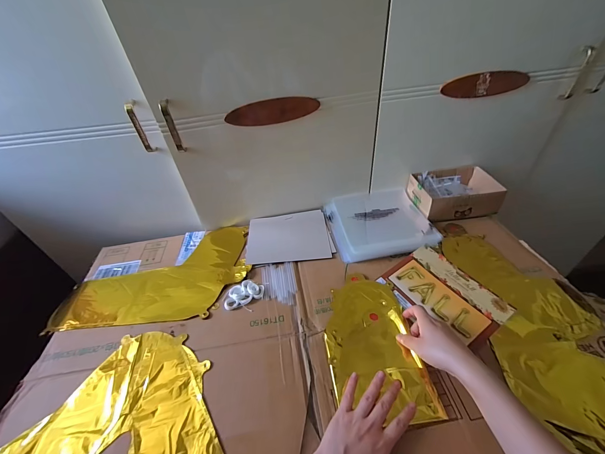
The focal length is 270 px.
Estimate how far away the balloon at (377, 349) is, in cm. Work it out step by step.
Edge pixels: (350, 277), (412, 425)
True size ≈ 27.8 cm
Size in pixels = sqrt((412 - 350)^2 + (425 - 277)^2) = 160 px
Distance from the camera = focal length * true size / size in pixels = 270 * 27.8 / 160 = 46.9 cm
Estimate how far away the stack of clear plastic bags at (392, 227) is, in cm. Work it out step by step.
Edge pixels: (336, 250), (439, 231)
True size ≈ 25.7 cm
Size in pixels = sqrt((439 - 336)^2 + (250 - 231)^2) = 105 px
Distance from the camera = focal length * true size / size in pixels = 270 * 25.7 / 105 = 66.1 cm
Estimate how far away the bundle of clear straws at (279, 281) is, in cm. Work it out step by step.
Edge pixels: (287, 262), (287, 305)
True size ≈ 8.8 cm
Size in pixels = 305 - 262 = 43 px
Distance from the camera = focal length * true size / size in pixels = 270 * 8.8 / 43 = 55.3 cm
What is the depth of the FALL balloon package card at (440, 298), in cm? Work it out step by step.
Edge pixels: (398, 264), (492, 333)
True size ≈ 22.0 cm
Size in pixels = sqrt((492 - 398)^2 + (333 - 264)^2) = 117 px
Distance from the camera = focal length * true size / size in pixels = 270 * 22.0 / 117 = 50.8 cm
